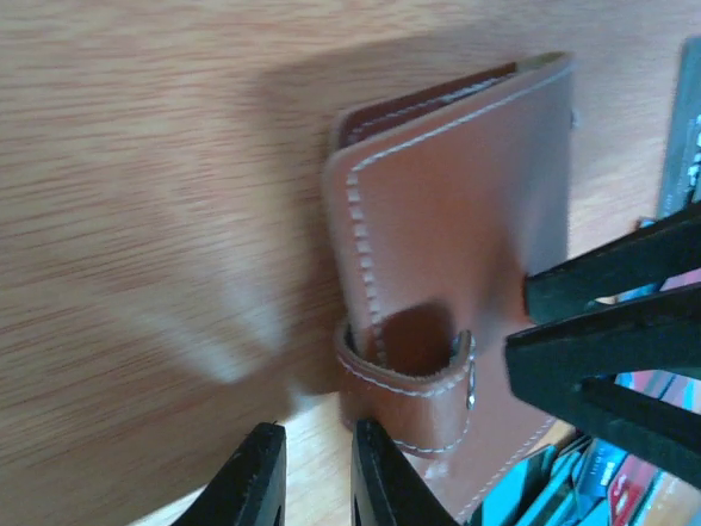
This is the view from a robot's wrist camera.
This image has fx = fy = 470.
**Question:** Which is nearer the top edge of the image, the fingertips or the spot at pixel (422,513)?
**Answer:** The fingertips.

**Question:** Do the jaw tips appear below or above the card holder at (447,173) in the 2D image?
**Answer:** Below.

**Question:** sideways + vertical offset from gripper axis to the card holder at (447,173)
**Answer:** 0.024 m right and 0.052 m up.

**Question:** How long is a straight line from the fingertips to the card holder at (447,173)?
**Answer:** 0.060 m.

